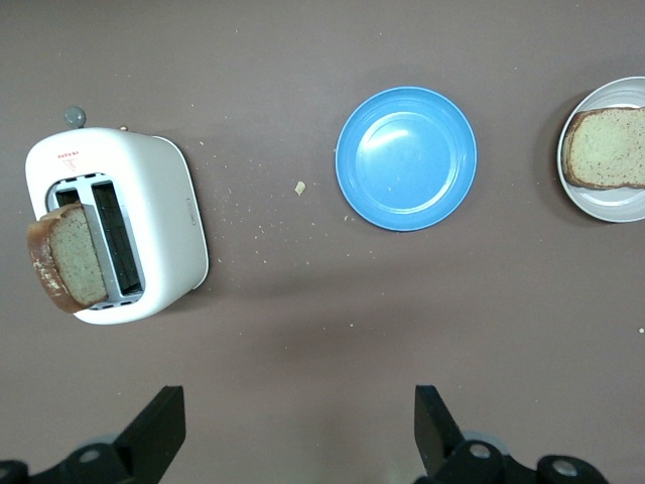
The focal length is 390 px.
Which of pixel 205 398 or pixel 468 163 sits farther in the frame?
pixel 205 398

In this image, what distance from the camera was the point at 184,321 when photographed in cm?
62.0

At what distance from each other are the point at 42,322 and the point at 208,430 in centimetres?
32.0

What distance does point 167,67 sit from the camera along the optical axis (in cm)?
55.6

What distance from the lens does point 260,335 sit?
0.621 m

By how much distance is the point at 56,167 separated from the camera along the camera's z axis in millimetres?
419

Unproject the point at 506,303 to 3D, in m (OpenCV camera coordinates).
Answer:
(0.281, 0.088, 0.605)

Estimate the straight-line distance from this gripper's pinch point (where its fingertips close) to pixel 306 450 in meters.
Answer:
0.566

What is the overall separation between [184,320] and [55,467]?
539 mm

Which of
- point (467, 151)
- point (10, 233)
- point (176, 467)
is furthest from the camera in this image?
point (176, 467)

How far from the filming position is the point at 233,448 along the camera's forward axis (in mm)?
658

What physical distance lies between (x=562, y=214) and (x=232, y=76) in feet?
1.732

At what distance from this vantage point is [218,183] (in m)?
0.582

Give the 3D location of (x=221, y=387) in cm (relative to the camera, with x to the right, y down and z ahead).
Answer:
(-17.2, 23.2, 63.9)

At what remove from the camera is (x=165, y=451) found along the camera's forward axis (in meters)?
0.133

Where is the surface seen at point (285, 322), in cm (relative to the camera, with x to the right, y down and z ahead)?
(-6.3, 12.0, 61.7)

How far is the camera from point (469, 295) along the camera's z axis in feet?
1.983

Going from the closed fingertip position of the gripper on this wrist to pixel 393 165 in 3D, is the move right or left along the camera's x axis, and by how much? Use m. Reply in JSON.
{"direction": "right", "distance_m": 0.109}

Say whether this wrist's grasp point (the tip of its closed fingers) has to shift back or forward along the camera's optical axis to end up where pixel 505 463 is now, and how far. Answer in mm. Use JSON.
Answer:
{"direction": "back", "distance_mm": 64}

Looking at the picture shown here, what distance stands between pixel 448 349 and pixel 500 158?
30.2cm

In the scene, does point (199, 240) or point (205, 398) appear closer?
point (199, 240)

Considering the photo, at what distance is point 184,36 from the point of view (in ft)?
1.801

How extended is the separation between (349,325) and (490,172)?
0.313m

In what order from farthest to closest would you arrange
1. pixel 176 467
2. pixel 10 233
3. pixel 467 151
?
pixel 176 467 > pixel 10 233 > pixel 467 151

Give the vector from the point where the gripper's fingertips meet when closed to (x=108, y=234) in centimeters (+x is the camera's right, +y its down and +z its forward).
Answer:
(-23.7, -7.6, 27.7)

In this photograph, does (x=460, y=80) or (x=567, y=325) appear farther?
(x=567, y=325)

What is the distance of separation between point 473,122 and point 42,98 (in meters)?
0.628
